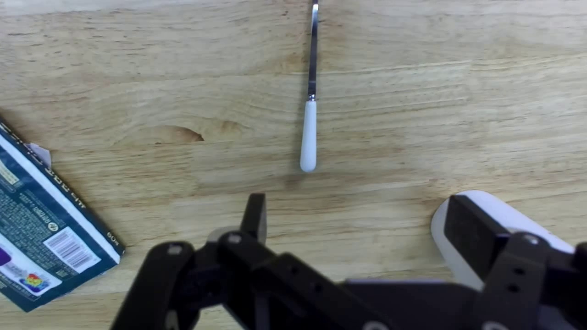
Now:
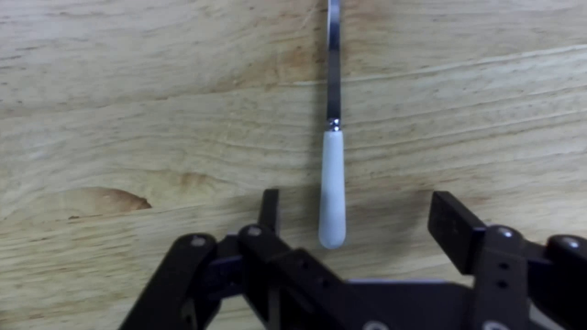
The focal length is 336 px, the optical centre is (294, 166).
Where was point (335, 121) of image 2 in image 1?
[312, 95]
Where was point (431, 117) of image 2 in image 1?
[367, 97]
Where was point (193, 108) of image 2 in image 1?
[233, 83]
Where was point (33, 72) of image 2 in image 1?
[148, 57]
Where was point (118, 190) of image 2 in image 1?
[185, 128]
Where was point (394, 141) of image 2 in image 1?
[346, 110]
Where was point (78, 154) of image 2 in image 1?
[166, 105]
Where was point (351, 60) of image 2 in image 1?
[323, 62]
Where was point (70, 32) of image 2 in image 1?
[172, 37]
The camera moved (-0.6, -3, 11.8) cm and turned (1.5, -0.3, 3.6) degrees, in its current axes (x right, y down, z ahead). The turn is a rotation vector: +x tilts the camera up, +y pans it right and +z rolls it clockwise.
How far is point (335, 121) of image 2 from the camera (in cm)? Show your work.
Match in image 1: (312, 95)
Lens distortion: small
Without the rotation = (312, 95) rotated by (-1.5, 0.3, -3.6) degrees = (309, 103)
Parallax in x = 309 − 335 = -26 px
Pixels from centre = 309 − 294 = 15 px
Depth = (focal length × move right − pixels from centre × move ahead) / parallax = (336 × (-0.6) − 15 × 11.8) / (-26) = (-201.6 − 177) / (-26) = -378.6 / (-26) = 14.6 cm
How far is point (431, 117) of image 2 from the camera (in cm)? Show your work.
Match in image 1: (367, 97)
Lens distortion: small
Without the rotation = (367, 97) rotated by (-1.5, 0.3, -3.6) degrees = (364, 102)
Parallax in x = 364 − 431 = -67 px
Pixels from centre = 364 − 294 = 70 px
Depth = (focal length × move right − pixels from centre × move ahead) / parallax = (336 × (-0.6) − 70 × 11.8) / (-67) = (-201.6 − 826) / (-67) = -1027.6 / (-67) = 15.3 cm
